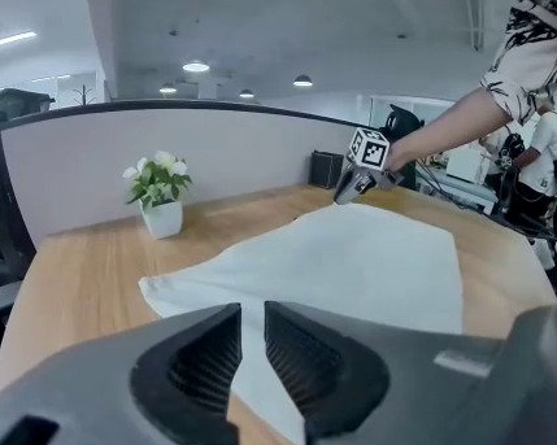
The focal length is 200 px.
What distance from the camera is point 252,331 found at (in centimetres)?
17.6

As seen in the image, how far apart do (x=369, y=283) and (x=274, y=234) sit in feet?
0.592

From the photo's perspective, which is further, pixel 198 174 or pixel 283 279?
pixel 198 174

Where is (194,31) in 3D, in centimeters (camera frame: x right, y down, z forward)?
(-167.4, -418.0, 287.3)

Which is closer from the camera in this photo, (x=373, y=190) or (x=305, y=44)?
(x=373, y=190)

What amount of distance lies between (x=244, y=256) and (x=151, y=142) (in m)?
0.311

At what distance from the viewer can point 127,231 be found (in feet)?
1.016

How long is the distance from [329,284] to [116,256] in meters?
0.320

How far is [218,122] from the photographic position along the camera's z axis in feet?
1.384

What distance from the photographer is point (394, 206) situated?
0.586 metres

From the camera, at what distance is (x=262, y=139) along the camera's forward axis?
530mm

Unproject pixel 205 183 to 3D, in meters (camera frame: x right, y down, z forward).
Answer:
(-0.183, -0.099, 0.463)

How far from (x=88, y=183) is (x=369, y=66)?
593.2 cm

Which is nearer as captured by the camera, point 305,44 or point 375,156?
point 375,156

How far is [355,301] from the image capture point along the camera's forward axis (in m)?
0.224

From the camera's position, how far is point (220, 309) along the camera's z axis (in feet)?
0.319

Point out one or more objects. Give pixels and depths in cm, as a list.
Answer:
- shirt [370, 258]: 30.5 cm

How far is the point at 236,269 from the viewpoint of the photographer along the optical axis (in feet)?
0.850
